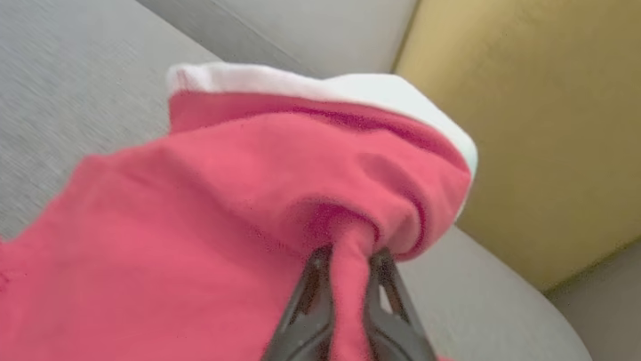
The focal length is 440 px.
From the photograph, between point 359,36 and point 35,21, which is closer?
point 35,21

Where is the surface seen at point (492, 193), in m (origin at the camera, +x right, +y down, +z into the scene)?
(0.193, 0.015, 0.484)

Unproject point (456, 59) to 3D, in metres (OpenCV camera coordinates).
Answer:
(0.140, -0.124, 0.458)

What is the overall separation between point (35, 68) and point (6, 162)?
0.252 feet

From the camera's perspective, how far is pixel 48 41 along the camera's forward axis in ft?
0.952

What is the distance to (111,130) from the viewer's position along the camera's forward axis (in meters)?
0.262

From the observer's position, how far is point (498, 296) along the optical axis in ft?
1.284

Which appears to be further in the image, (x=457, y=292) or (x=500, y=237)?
(x=500, y=237)

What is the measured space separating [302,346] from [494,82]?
1.358ft

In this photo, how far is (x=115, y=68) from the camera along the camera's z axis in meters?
0.306

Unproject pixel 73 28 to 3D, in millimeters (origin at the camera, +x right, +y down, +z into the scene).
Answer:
(-166, -102, 313)

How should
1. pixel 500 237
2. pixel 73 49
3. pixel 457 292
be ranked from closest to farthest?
pixel 73 49, pixel 457 292, pixel 500 237

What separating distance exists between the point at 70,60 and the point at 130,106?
0.155ft

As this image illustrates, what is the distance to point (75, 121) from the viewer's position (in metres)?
0.253

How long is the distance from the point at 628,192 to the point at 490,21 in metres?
0.228

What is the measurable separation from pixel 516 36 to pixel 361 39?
0.287 meters

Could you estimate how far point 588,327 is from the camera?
488 mm

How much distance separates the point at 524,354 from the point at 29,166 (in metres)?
0.373

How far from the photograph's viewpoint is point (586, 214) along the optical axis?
46.6 centimetres

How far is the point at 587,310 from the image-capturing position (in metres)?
0.501

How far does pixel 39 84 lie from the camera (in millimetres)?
260

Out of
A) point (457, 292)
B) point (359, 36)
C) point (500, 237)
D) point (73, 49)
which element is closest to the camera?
point (73, 49)

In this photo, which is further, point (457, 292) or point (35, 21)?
point (457, 292)
